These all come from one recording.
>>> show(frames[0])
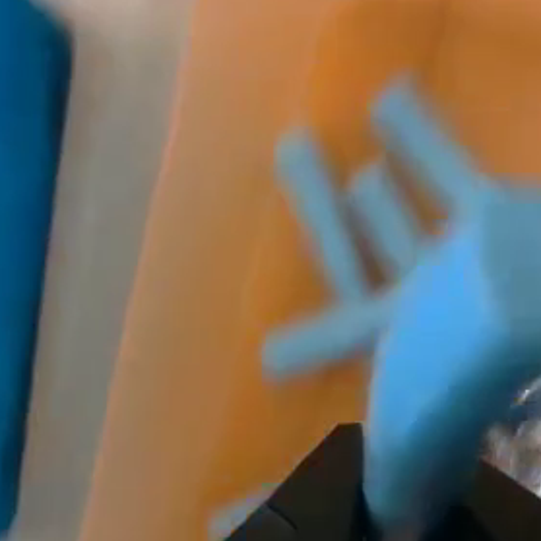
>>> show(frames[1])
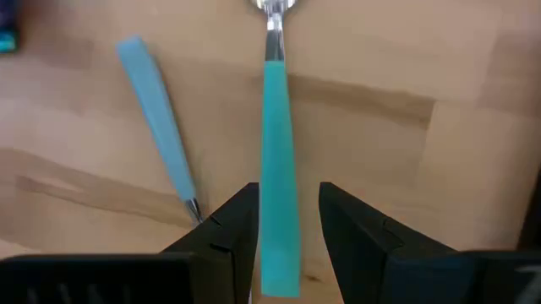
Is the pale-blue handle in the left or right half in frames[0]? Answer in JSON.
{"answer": "right"}
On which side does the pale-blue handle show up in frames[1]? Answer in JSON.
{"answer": "left"}
